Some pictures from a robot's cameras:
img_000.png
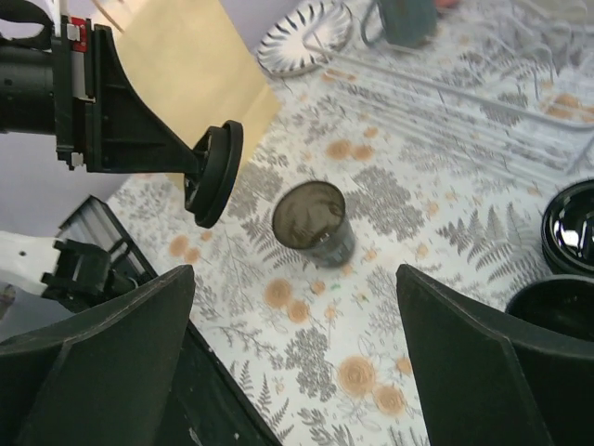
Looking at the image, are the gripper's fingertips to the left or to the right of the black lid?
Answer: Left.
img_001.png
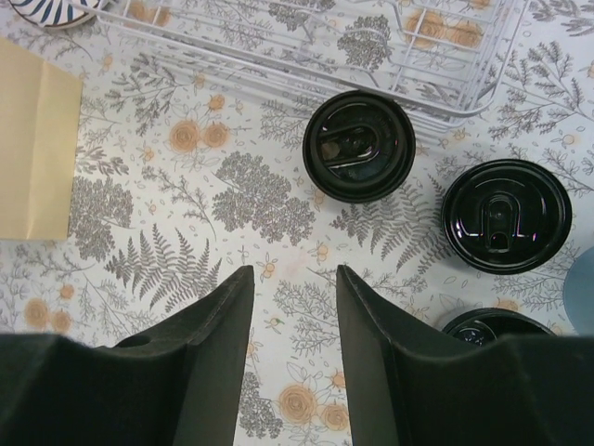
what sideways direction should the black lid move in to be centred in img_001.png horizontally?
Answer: Left.
